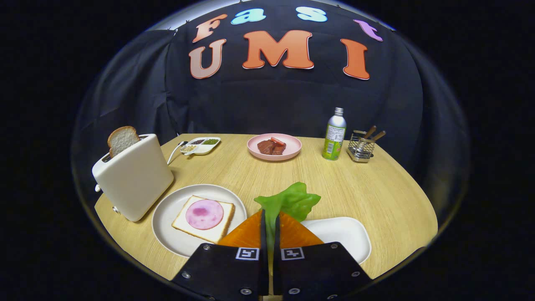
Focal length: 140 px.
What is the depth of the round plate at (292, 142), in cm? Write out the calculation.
True size ≈ 21.2 cm
Opposite edges: (248, 147), (301, 147)
Apparent size = 301 - 248 = 53 px
Distance = focal length × true size / apparent size = 140 × 21.2 / 53 = 56.0 cm
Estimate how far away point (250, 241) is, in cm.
8.3
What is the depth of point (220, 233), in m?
0.18
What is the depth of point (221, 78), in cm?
66.0
